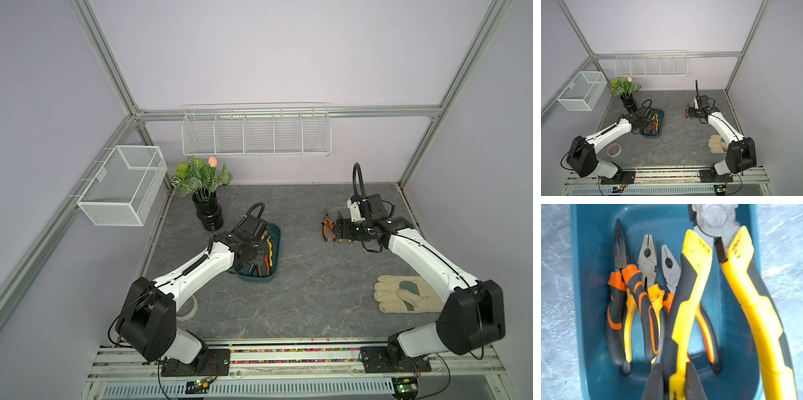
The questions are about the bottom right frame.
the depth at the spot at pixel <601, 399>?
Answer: 14 centimetres
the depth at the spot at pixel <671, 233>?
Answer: 18 centimetres
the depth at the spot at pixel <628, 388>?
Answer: 18 centimetres
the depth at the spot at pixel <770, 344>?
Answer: 7 centimetres
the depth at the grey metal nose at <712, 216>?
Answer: 8 centimetres
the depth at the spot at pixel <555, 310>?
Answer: 19 centimetres
